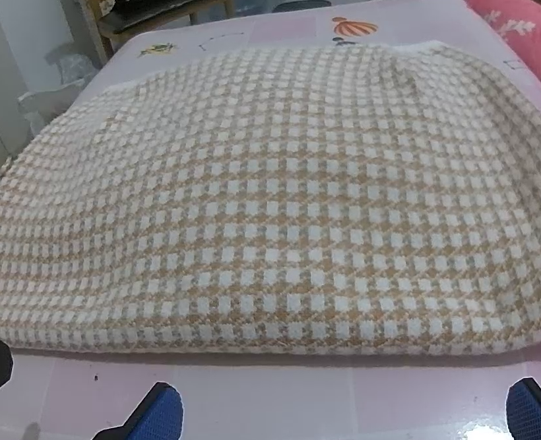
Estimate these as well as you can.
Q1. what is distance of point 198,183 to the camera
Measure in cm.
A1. Estimated at 25.6 centimeters.

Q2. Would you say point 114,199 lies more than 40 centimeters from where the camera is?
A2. No

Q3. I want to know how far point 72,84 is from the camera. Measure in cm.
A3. It's about 139.0 centimeters away.

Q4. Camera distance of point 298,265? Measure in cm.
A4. 22.3 centimeters or so.

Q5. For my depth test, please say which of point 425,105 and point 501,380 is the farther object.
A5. Probably point 425,105.

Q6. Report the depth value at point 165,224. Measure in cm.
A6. I'd say 24.7 centimeters.

